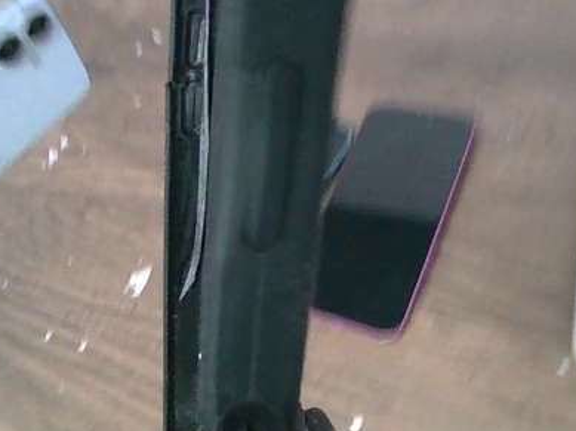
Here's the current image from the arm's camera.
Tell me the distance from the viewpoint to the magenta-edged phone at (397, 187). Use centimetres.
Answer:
Maybe 34.5 centimetres.
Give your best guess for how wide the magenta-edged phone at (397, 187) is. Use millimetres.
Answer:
I'd estimate 69 millimetres.
